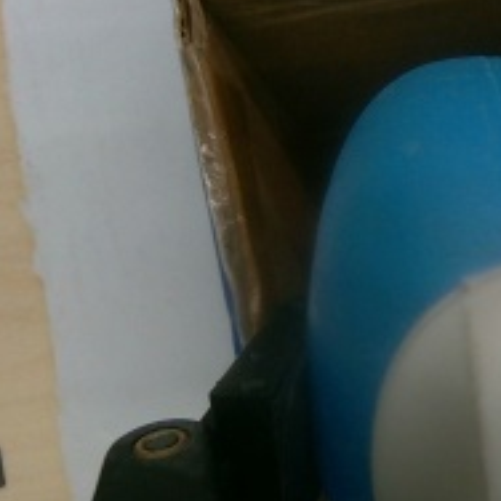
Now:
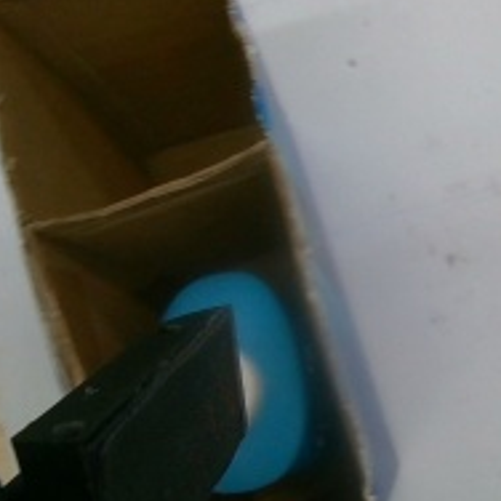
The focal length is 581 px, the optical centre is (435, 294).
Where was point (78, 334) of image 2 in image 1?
[247, 205]
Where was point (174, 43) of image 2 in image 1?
out of view
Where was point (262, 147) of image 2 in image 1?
out of view
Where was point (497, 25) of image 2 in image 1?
out of view
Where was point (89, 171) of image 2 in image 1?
out of view
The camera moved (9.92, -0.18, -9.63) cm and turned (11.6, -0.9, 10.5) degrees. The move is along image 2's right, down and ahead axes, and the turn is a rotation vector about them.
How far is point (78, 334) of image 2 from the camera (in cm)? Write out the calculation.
Same point in image 1: (247, 205)
Lens distortion: small
Without the rotation = (247, 205) rotated by (-11.6, 0.9, -10.5) degrees = (256, 357)
Disparity in x = 256 - 78 = 178 px
Pixels from centre = 256 - 435 = -179 px
Depth = (focal length · move right - pixels from centre · move ahead) / disparity = (581 · 9.92 - (-179) · (-9.63)) / 178 = (5763.52 - 1723.77) / 178 = 4039.75 / 178 = 22.7 cm
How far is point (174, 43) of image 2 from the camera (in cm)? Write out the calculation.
Same point in image 1: out of view, so can't triangulate
Depth ≈ 28.8 cm
